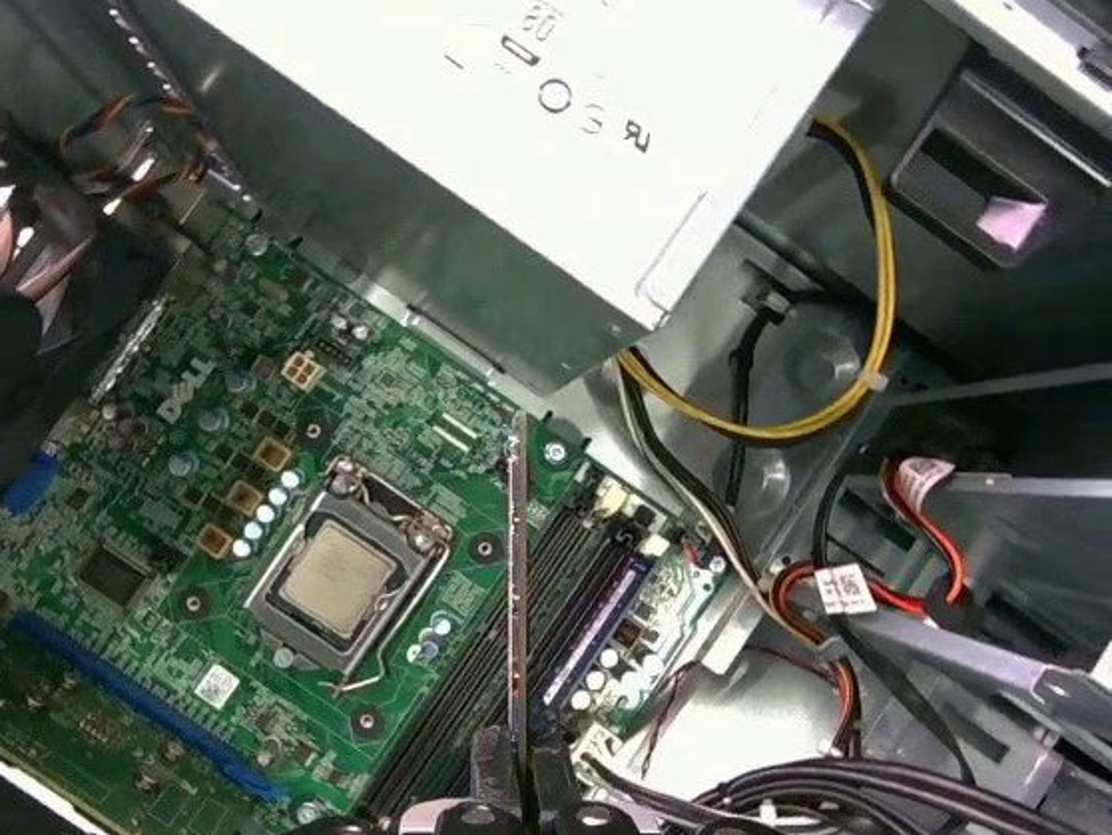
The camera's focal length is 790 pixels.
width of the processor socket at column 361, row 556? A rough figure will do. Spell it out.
five centimetres
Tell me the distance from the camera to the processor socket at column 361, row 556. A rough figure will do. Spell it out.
twenty-eight centimetres
